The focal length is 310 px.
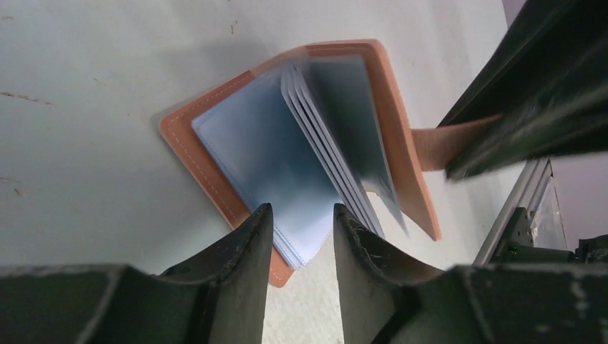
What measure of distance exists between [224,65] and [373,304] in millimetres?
138

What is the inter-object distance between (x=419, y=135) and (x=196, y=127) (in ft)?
0.321

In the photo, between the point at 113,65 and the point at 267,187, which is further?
the point at 267,187

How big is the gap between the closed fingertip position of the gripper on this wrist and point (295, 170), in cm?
2.4

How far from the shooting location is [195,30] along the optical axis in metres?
0.147

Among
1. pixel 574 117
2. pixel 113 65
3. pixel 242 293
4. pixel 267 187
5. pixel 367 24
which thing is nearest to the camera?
pixel 242 293

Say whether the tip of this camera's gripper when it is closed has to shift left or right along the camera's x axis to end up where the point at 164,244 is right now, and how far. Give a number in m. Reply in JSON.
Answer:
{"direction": "left", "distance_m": 0.060}

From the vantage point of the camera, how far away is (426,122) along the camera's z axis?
286 mm

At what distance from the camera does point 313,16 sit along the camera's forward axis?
0.199m

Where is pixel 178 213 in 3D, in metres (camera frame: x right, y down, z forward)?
(-0.057, 0.018, 0.138)

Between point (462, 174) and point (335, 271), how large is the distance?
10.8 centimetres

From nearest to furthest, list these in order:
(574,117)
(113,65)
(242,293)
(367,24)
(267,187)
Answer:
(242,293) < (574,117) < (113,65) < (267,187) < (367,24)

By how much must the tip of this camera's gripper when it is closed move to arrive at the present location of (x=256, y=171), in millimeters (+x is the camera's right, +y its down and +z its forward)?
(-23, -18, 3)

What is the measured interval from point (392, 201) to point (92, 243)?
125 millimetres

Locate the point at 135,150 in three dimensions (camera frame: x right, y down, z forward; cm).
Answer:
(-7.1, -1.0, 12.8)

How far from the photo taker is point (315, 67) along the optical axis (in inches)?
4.98

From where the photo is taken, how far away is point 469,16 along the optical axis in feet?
1.213

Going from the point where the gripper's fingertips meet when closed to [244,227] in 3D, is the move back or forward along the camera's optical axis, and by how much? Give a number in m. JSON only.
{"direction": "back", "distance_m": 0.040}

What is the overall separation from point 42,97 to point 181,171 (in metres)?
0.055

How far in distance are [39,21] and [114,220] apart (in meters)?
0.077

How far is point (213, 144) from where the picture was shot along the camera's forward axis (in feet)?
0.463

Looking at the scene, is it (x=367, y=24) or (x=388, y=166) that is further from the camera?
(x=367, y=24)

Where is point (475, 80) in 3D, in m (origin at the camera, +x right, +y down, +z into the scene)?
(0.062, -0.034, 0.112)

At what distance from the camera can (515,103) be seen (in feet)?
0.343

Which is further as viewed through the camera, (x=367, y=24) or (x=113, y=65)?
(x=367, y=24)

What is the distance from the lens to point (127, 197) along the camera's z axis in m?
0.125

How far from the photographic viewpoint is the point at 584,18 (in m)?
0.089
